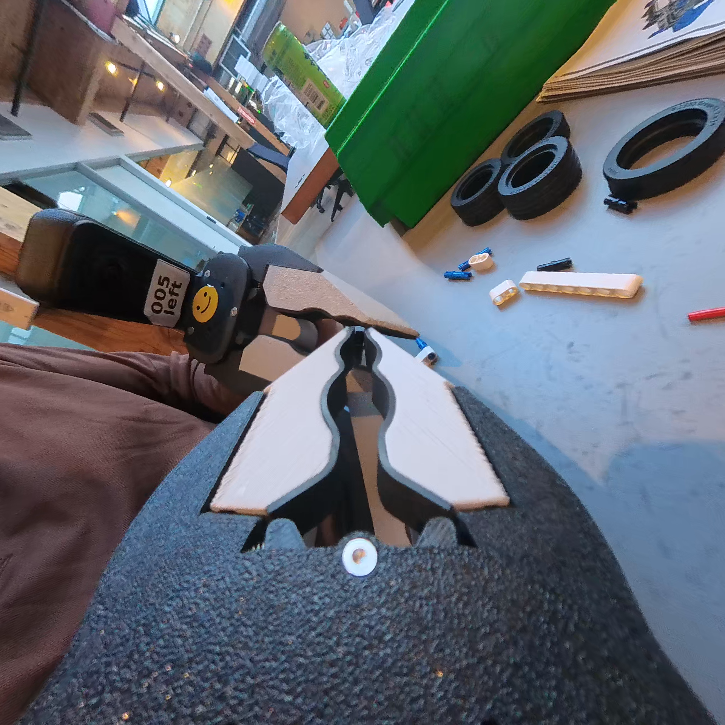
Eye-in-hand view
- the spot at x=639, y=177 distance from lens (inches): 6
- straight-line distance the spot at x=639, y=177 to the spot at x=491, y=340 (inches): 4
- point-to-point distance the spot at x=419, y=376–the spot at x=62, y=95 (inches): 238
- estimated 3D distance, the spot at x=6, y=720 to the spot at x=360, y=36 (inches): 36
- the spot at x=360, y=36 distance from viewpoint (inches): 23
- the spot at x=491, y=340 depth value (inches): 7
